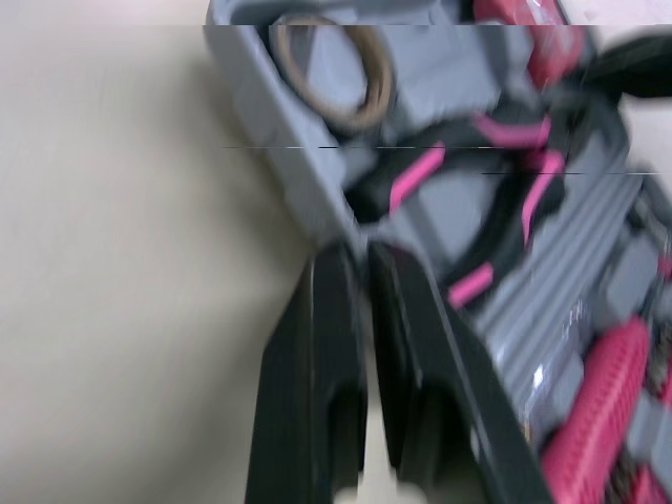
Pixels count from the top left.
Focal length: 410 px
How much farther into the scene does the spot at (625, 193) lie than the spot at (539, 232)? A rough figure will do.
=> Subtracting the depth of the spot at (539, 232) from that of the spot at (625, 193) gives 4 cm.
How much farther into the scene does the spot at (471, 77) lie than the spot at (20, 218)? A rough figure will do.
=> Subtracting the depth of the spot at (20, 218) from that of the spot at (471, 77) gives 7 cm.
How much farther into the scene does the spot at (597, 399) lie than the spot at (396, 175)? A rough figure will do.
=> Subtracting the depth of the spot at (396, 175) from that of the spot at (597, 399) gives 4 cm.
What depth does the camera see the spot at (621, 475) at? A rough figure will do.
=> The spot at (621, 475) has a depth from the camera of 14 cm.
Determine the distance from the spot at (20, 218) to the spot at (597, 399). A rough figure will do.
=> The spot at (597, 399) lies at a distance from the spot at (20, 218) of about 17 cm.
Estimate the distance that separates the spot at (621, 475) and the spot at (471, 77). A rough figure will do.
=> Between the spot at (621, 475) and the spot at (471, 77), the distance is 15 cm.
